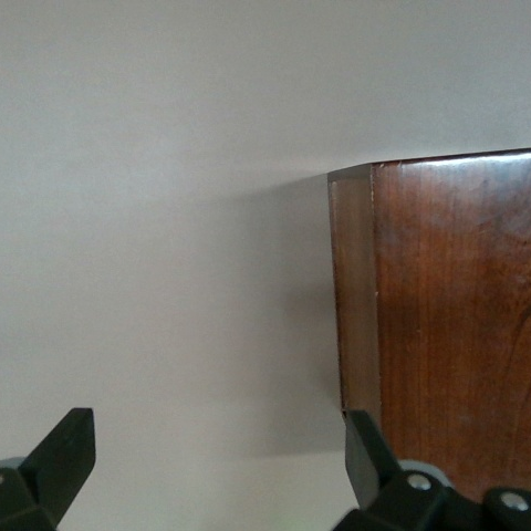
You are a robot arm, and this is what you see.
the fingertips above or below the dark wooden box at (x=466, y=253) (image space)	below
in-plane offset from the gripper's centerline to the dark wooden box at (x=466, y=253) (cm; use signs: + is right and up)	(20, 6)
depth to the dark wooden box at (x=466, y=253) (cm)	37
